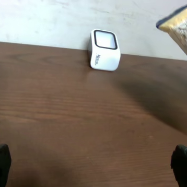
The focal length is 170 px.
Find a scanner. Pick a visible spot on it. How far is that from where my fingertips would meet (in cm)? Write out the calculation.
Where the fingertips would meet: at (88, 154), depth ≈ 9.5 cm
Scanner: at (104, 50), depth ≈ 49.1 cm
Forward = object depth − fingertip depth = 49.1 − 9.5 = 39.6 cm
Right of the fingertips ≈ 4.4 cm
Down from the fingertips ≈ -16.1 cm
Total distance = √(forward² + right² + down²) = √(39.6² + 4.4² + (-16.1)²) = 43.0 cm
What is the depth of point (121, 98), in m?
0.424
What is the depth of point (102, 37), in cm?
52.5
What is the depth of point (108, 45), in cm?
51.2
